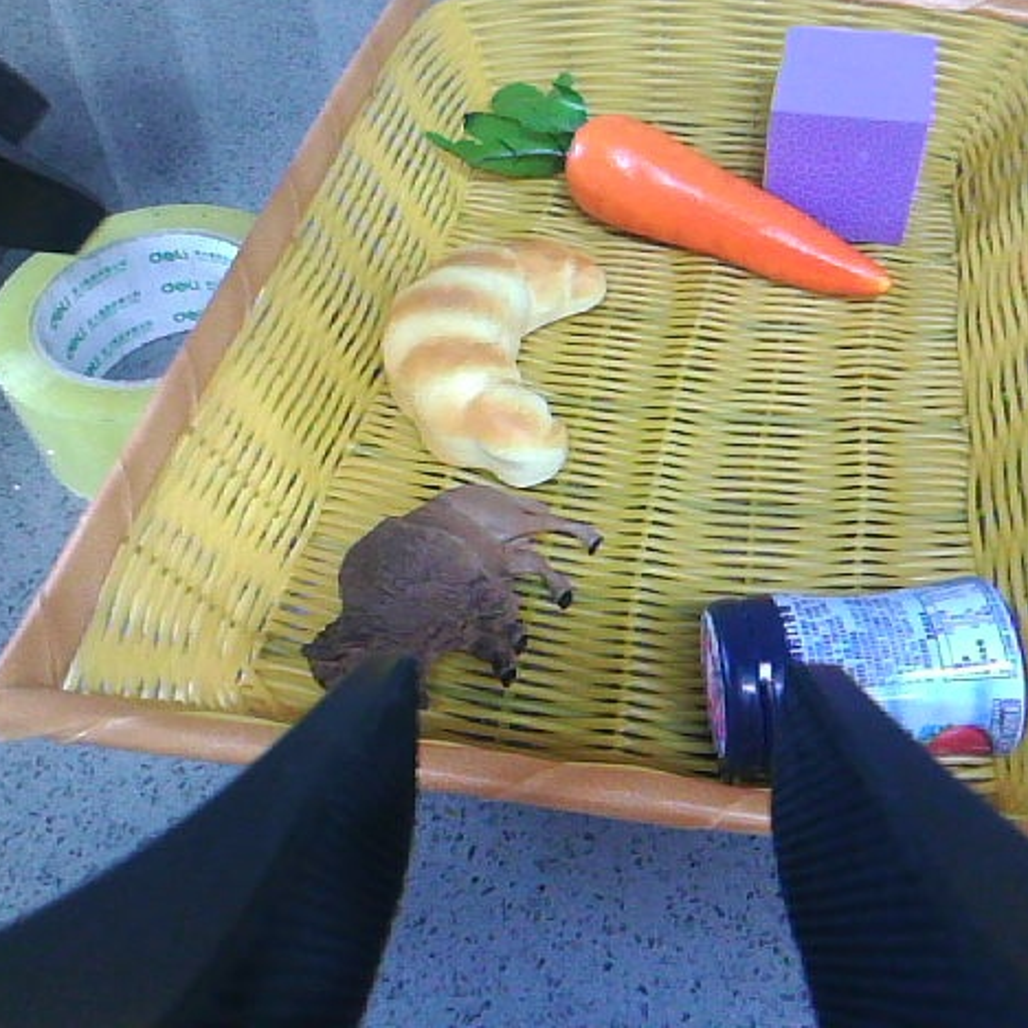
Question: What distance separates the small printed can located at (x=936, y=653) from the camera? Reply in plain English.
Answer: I'd estimate 0.281 m.

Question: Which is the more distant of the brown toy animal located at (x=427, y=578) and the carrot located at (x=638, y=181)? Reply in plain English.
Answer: Probably the carrot.

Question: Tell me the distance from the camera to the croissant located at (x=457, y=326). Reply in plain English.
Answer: 0.369 m or so.

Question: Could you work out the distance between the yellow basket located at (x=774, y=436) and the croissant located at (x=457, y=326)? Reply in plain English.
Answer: My estimate is 0.119 m.

